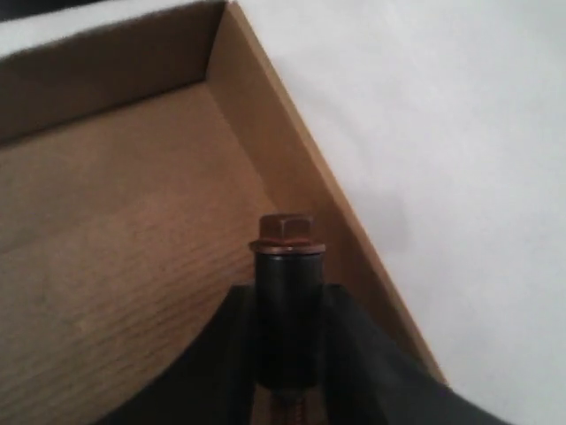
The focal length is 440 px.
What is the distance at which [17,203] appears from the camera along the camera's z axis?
144 millimetres

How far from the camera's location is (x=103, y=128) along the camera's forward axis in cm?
15.6

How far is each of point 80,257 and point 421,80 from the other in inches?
6.29

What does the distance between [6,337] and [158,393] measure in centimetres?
9.3

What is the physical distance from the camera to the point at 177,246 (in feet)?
0.507

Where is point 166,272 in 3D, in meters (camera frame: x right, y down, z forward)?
(-0.040, 0.027, 0.152)

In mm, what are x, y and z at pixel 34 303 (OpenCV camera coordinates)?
(-78, 34, 139)

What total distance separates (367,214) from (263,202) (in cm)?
4.4

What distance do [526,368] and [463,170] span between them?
8.7cm

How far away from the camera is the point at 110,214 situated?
15.1 centimetres

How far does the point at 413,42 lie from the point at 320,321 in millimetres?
152

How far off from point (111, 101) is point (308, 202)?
7.7 cm

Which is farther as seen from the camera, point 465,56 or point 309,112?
point 465,56

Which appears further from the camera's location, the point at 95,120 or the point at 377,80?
the point at 377,80

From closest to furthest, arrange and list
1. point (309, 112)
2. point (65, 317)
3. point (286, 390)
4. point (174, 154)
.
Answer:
point (286, 390) < point (65, 317) < point (174, 154) < point (309, 112)

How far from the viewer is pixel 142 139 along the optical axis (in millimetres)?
159

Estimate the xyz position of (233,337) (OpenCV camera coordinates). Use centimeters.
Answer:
(-1.0, 2.8, 8.7)

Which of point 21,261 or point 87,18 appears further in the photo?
point 87,18

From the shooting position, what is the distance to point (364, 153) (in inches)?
7.30

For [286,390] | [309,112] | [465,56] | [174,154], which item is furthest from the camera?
[465,56]

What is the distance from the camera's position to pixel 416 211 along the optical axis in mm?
186

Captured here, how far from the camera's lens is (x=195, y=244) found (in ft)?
0.513

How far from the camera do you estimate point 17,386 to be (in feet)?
0.435
